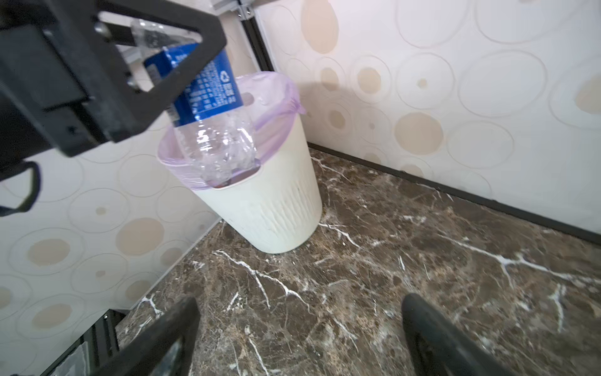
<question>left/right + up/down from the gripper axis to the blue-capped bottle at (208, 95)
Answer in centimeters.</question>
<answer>Left 6.0 centimeters, then up 7.5 centimeters</answer>
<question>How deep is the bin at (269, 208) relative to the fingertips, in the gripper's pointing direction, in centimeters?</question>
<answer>26.4 centimeters</answer>
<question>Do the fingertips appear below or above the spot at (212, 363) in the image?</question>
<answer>Above</answer>
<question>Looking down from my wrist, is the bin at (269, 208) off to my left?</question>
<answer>Yes</answer>
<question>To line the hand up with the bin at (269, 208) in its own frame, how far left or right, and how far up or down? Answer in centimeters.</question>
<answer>Left 5.1 centimeters, then down 11.9 centimeters</answer>
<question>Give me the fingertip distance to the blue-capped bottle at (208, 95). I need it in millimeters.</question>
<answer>134 millimeters</answer>
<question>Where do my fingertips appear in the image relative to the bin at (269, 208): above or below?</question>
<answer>Below</answer>
